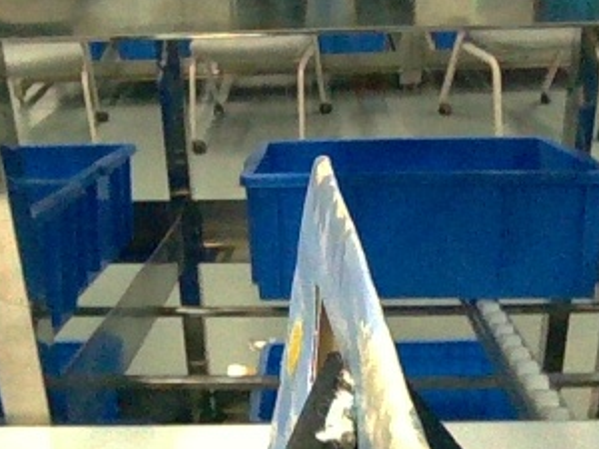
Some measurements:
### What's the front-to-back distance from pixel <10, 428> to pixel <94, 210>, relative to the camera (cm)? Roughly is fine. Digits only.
49

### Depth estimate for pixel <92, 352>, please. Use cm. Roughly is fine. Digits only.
79

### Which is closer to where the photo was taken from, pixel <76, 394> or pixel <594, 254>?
pixel <76, 394>

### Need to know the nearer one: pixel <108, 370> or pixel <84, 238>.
pixel <108, 370>

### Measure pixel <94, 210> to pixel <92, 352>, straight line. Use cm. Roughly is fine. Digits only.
37

